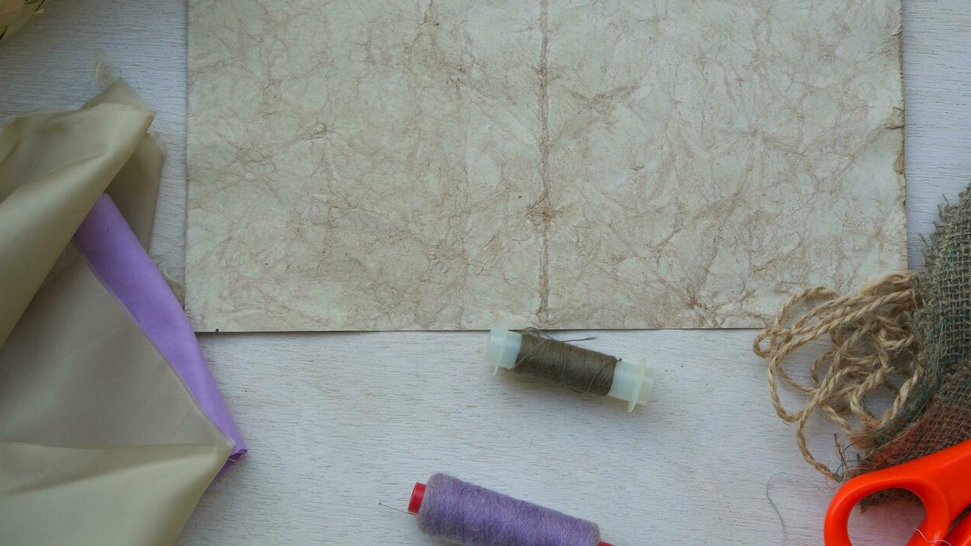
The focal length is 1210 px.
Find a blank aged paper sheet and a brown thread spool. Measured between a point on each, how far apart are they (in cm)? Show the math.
Blank aged paper sheet: at (537, 116), depth ≈ 46.9 cm
Brown thread spool: at (570, 365), depth ≈ 44.8 cm
Gap in the image plane ≈ 9.4 cm
Depth gap = 46.9 - 44.8 = 2.1 cm
Total distance = sqrt(gap in the image plane^2 + depth gap^2) = sqrt(9.4^2 + 2.1^2) = 9.6 cm
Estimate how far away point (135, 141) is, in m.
0.45
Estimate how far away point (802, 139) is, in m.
0.47
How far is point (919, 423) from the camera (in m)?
0.45
